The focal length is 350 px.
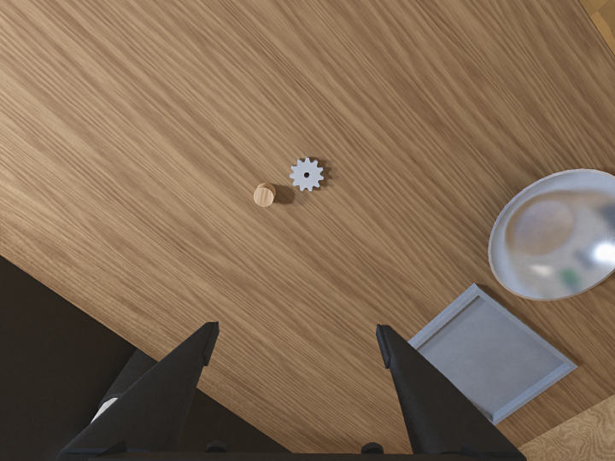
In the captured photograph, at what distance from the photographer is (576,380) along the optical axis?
50.5 centimetres

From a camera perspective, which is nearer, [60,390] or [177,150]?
[177,150]

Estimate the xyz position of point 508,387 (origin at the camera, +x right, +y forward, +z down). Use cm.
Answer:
(29.5, 50.9, 23.0)

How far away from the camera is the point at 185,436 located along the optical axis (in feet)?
2.072

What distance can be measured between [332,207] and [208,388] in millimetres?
341

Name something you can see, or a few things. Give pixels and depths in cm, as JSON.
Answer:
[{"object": "gear", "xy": [309, 169], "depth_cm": 38.9}, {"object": "bowl", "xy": [556, 236], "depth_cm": 41.7}, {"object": "cylinder", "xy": [264, 195], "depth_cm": 38.9}, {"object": "tray", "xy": [490, 354], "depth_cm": 48.8}]

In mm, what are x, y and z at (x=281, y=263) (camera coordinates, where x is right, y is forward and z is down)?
(-33, 444, 42)

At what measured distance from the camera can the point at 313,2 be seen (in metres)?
0.337

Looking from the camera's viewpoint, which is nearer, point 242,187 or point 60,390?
point 242,187

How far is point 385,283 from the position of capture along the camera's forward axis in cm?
45.2

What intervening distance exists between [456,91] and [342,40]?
5.13 inches

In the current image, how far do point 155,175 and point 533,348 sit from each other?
1.794 ft

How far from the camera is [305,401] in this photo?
534 millimetres

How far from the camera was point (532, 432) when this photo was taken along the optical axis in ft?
1.794

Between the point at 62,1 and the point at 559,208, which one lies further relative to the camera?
the point at 559,208

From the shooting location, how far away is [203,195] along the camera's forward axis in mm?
413

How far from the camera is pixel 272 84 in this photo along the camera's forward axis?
36.5 cm

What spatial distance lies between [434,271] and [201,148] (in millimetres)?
321
